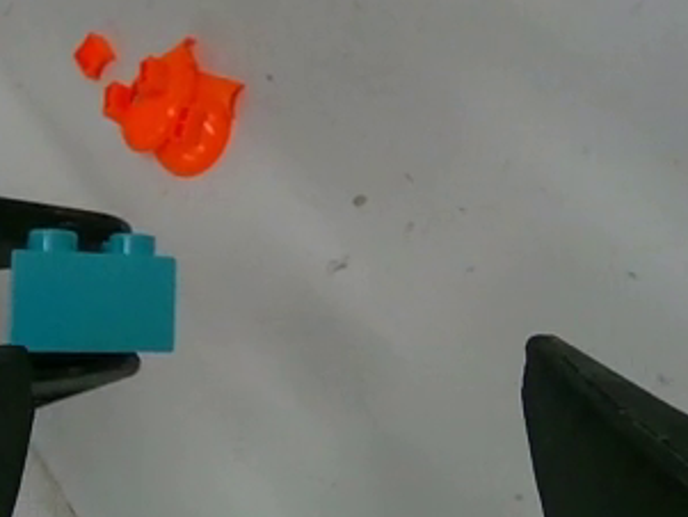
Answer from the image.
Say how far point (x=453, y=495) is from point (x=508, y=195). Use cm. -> 10.8 cm
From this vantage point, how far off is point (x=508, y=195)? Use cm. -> 32.0 cm
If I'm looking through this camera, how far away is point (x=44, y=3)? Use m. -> 0.459 m
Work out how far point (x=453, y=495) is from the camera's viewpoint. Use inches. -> 12.7 in
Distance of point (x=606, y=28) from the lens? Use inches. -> 12.0 in
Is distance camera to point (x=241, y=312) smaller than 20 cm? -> Nope
